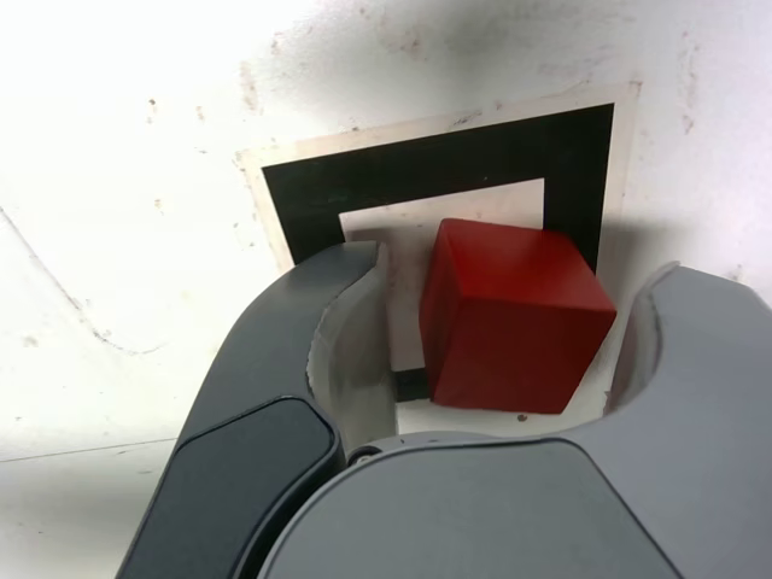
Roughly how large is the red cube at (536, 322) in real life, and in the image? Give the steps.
True size ≈ 5.7 cm
Endpoints: (420, 308), (607, 332)
Apparent size = √((607 − 420)² + (332 − 308)²) = 189 px
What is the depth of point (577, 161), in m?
0.134
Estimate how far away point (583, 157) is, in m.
0.133
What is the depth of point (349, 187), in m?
0.136
